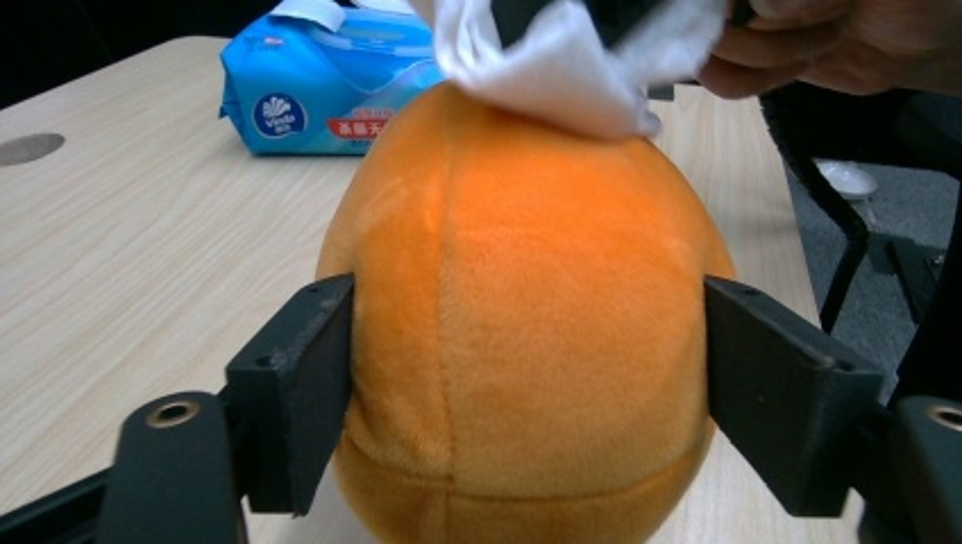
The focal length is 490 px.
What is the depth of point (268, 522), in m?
0.163
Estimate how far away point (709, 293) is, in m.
0.088
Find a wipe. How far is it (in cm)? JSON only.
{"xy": [563, 80], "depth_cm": 8.9}
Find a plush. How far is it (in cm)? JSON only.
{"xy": [525, 241], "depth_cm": 7.6}
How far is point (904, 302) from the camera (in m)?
1.083
